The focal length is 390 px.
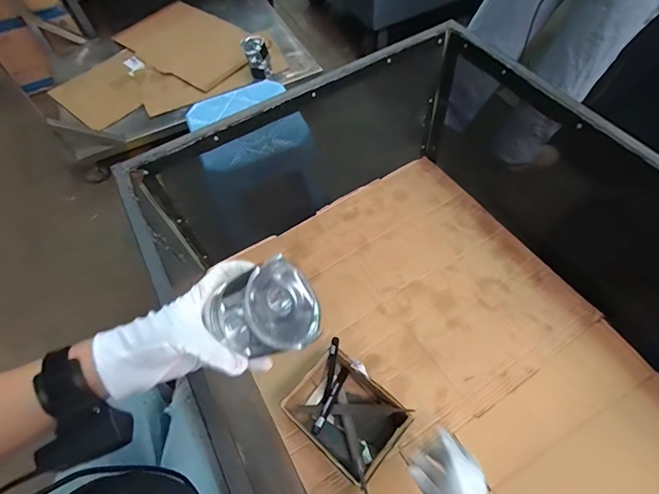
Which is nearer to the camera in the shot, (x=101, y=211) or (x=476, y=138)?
(x=476, y=138)

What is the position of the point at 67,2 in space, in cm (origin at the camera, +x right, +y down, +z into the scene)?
(-111.8, -104.1, 165.1)

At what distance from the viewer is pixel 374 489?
69.6cm

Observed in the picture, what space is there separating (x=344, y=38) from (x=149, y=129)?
0.915 meters

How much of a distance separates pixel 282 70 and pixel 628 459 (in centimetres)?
154.7

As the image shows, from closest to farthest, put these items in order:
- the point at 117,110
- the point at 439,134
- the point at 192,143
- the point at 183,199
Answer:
the point at 192,143 < the point at 183,199 < the point at 439,134 < the point at 117,110

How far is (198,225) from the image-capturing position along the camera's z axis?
1.025 m

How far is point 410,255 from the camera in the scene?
939 millimetres

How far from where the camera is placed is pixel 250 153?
962 mm

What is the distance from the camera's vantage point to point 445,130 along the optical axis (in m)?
1.034

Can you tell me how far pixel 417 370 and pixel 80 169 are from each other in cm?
137.1

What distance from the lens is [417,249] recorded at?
94.4 cm

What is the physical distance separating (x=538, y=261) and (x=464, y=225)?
184 millimetres

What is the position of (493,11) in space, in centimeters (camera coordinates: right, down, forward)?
(41.2, -59.3, 97.5)

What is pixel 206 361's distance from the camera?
339 millimetres

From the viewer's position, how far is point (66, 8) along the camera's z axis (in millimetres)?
1670

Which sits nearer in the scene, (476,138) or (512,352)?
(512,352)

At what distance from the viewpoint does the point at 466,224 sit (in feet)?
3.184

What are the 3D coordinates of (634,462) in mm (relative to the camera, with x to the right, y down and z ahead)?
(534, 377, 679)

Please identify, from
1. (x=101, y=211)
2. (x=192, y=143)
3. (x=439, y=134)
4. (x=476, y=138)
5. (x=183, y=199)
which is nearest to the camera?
(x=192, y=143)

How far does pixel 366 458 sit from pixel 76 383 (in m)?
0.534

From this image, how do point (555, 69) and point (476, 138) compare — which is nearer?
point (555, 69)

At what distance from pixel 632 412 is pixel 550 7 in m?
0.912
